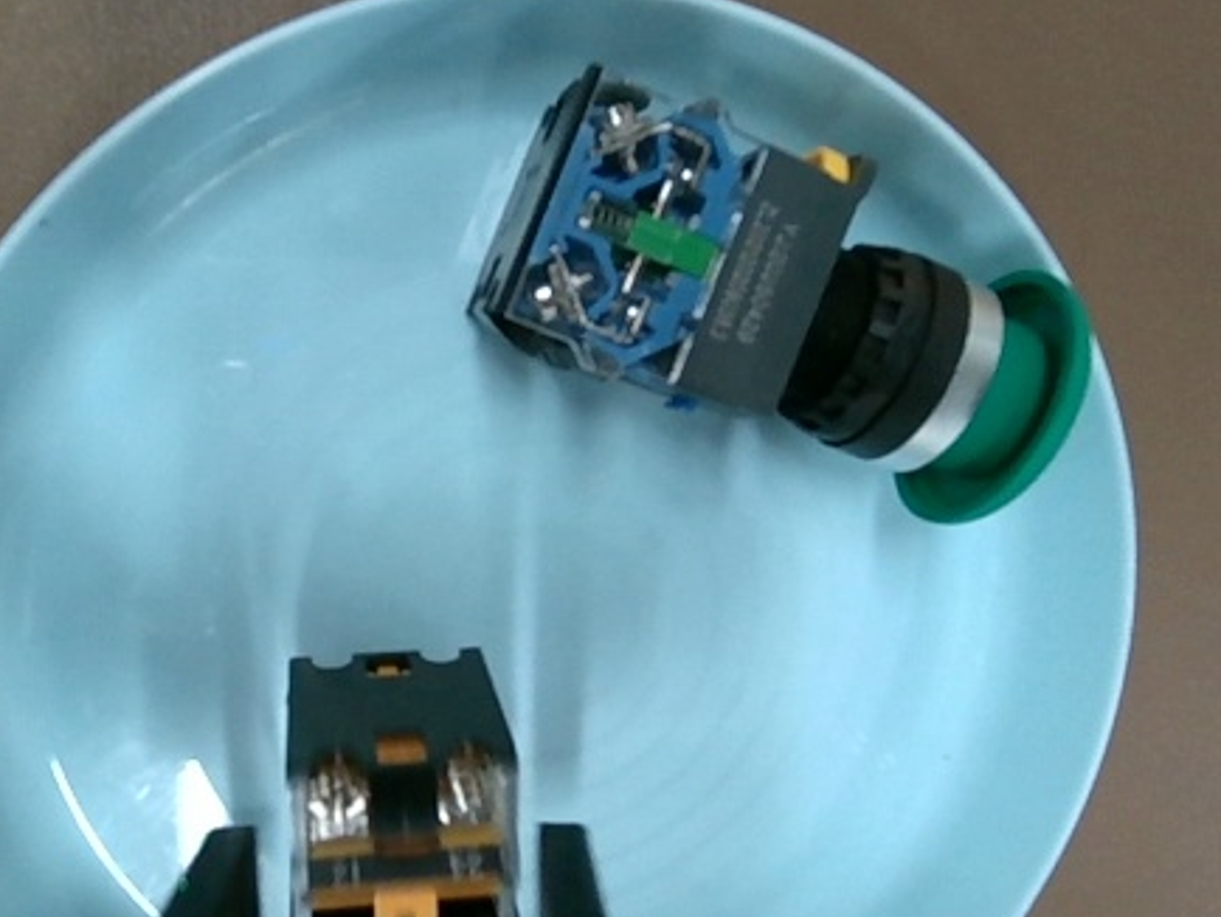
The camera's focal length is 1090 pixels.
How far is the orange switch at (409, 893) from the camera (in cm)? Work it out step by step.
Physical size ≈ 2.9 cm
Edge pixels: (293, 893), (516, 893)
Size in the image = 516 − 293 = 223 px
Depth = focal length × physical size ÷ size in the image = 1090 × 2.9 ÷ 223 = 14.2 cm
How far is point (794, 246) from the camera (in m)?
0.14
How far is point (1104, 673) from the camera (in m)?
0.17
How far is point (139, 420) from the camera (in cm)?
15.7
